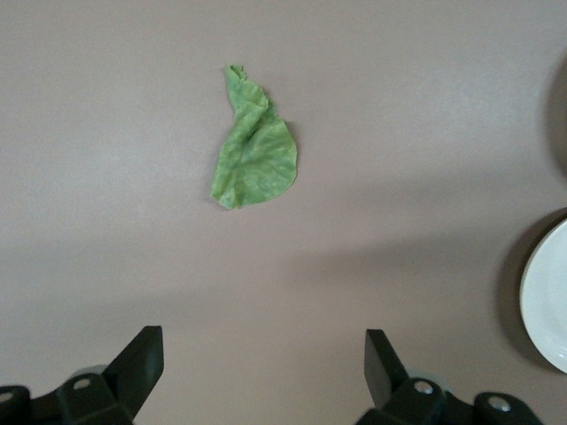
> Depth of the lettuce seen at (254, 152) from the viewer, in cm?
35.2 cm
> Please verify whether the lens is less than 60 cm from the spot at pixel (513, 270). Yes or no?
Yes
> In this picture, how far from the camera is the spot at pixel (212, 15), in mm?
348 mm
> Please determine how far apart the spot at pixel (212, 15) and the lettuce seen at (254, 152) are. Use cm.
14.7 cm
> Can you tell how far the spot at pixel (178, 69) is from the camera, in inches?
14.0 in
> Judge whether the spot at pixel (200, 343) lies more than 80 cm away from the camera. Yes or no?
No
